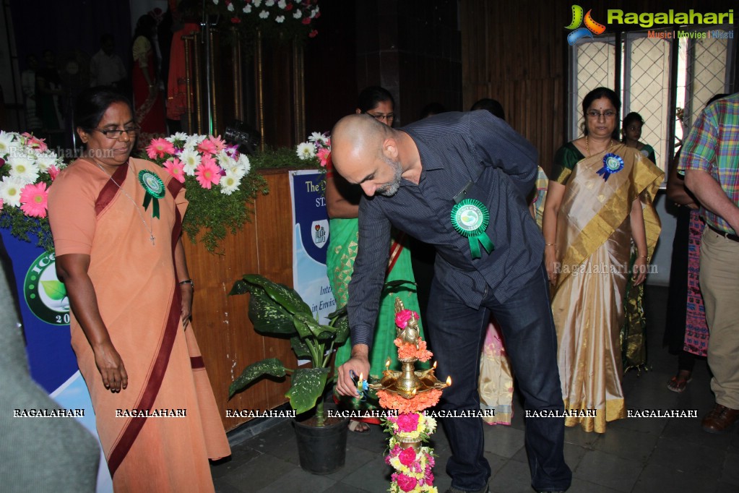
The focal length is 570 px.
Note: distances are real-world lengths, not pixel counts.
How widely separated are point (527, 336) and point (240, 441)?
6.02 ft

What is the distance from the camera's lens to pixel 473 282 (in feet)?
7.47

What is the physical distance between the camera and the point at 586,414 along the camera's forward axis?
3.24m

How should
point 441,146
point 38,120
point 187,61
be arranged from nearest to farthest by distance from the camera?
1. point 441,146
2. point 187,61
3. point 38,120

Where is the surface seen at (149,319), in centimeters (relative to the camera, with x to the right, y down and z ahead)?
(-89, 30, 229)

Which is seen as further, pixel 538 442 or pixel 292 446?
pixel 292 446

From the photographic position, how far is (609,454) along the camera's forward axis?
2.98 meters

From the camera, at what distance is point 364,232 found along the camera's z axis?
2.21 meters

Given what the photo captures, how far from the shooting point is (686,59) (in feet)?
19.0

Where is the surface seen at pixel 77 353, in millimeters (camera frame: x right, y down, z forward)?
(-1147, 422, 2225)

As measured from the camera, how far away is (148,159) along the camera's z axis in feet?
9.41

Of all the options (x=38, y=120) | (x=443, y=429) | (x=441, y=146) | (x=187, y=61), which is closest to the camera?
(x=441, y=146)

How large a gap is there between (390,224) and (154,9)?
254 inches

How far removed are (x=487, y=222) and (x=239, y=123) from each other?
2798mm

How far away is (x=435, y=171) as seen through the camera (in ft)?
6.78

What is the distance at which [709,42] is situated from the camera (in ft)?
18.6

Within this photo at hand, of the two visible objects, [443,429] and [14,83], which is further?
[14,83]

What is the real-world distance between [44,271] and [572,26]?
5.72 m

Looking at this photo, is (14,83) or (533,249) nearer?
(533,249)

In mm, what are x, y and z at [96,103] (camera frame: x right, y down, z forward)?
(-1039, -543, 2154)

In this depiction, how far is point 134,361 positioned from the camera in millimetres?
2244

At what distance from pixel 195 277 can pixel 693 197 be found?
9.65ft

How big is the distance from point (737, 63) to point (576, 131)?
1.58 m
